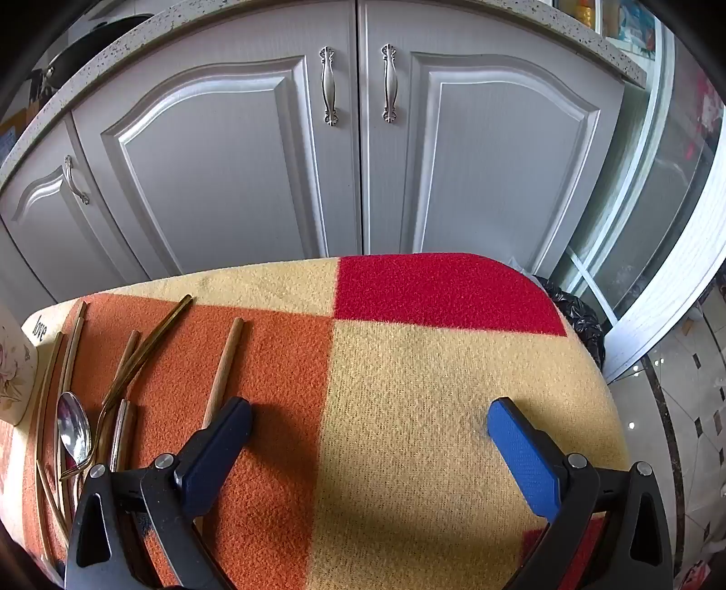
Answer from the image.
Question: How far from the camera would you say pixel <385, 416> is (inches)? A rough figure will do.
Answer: 4 in

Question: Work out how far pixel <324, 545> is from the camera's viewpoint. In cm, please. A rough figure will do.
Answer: 8 cm

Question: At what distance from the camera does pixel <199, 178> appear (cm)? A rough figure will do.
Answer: 31 cm

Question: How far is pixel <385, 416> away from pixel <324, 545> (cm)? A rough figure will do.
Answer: 6 cm

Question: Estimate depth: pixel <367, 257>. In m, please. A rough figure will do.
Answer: 0.16 m

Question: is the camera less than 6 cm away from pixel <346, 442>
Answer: no

